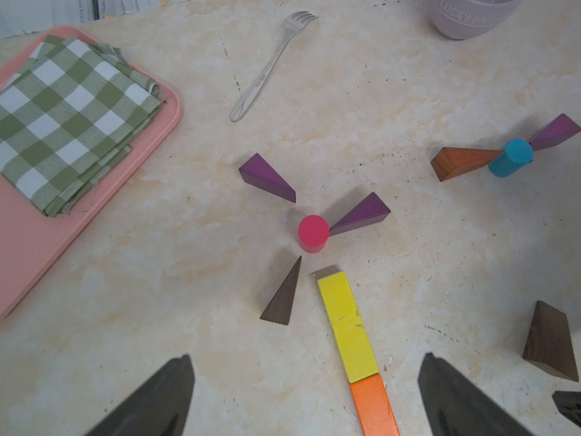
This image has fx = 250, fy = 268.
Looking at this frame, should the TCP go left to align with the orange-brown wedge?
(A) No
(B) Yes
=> (A) No
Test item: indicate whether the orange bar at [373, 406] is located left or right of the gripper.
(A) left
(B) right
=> (B) right
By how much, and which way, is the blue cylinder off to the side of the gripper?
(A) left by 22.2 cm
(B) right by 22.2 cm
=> (B) right by 22.2 cm
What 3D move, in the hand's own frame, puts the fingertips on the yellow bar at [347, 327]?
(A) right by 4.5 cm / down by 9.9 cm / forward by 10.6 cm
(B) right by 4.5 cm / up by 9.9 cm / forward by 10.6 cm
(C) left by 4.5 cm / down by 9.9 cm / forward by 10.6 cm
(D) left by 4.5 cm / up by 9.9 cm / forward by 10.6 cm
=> (A) right by 4.5 cm / down by 9.9 cm / forward by 10.6 cm
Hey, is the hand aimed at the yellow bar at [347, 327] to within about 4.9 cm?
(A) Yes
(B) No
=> (B) No
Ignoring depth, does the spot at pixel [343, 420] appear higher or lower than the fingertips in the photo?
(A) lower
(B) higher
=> (A) lower
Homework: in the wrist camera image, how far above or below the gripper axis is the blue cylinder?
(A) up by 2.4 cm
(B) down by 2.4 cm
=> (A) up by 2.4 cm
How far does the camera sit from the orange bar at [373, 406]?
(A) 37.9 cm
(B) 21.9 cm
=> (B) 21.9 cm
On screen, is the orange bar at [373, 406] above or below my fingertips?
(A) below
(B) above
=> (A) below
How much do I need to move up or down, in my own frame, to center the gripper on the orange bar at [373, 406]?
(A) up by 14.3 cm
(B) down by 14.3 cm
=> (B) down by 14.3 cm
